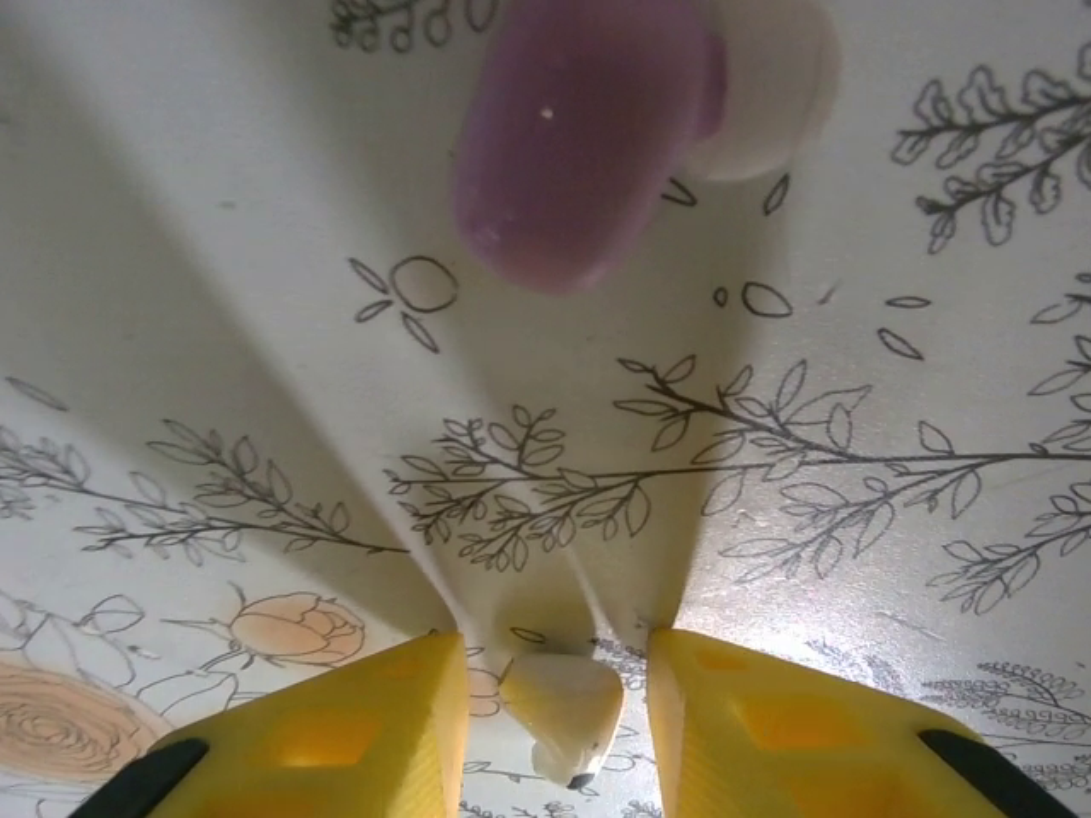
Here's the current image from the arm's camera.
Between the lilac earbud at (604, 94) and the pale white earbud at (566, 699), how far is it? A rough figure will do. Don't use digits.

Seven centimetres.

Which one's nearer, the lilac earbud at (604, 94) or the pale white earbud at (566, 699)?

The lilac earbud.

